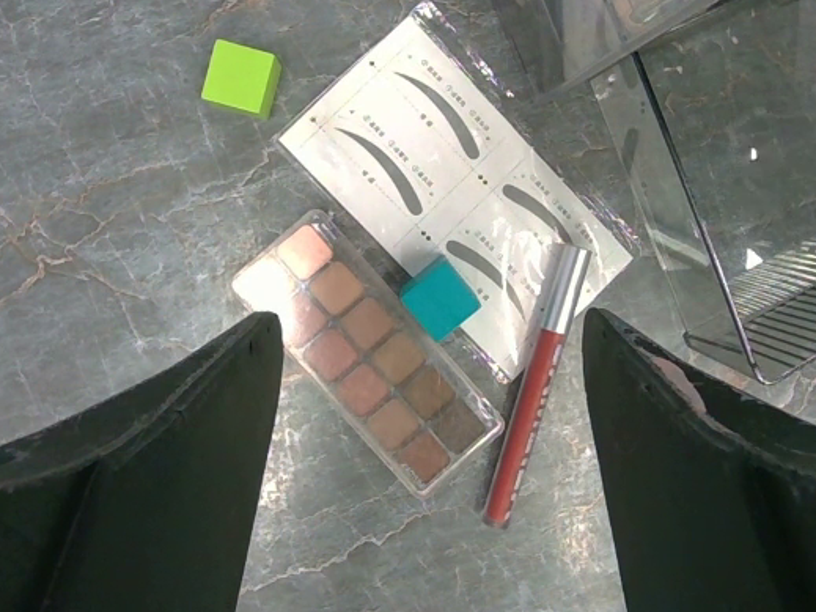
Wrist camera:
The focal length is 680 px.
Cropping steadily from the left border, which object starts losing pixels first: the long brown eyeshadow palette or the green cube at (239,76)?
The green cube

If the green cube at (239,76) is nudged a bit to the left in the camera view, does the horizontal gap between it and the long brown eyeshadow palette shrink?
No

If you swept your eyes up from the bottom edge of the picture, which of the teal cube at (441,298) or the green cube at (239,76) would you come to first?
The teal cube

